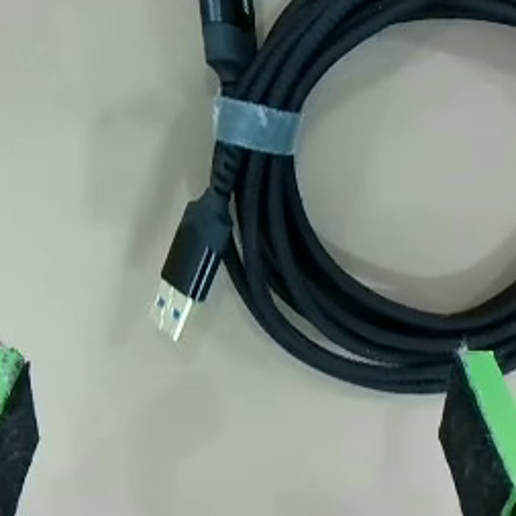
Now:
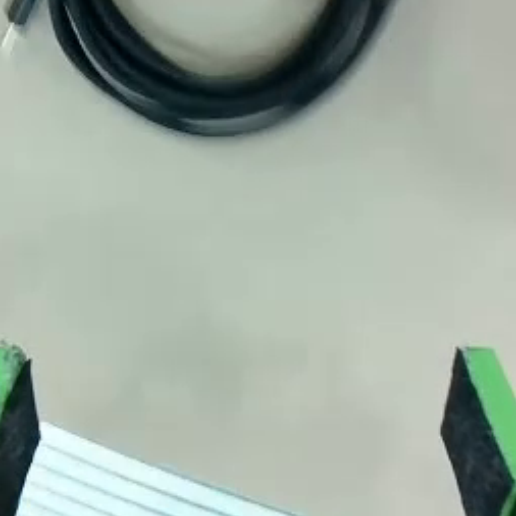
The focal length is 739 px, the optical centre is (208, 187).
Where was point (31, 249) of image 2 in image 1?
out of view
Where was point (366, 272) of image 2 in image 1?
out of view
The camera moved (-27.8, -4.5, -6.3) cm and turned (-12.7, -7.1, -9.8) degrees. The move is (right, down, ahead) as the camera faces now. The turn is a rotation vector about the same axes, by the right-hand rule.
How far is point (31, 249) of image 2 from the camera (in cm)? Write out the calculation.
Match in image 1: out of view, so can't triangulate
Estimated depth: about 33.2 cm
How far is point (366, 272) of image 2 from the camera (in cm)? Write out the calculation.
Match in image 1: out of view, so can't triangulate
Estimated depth: about 31.1 cm
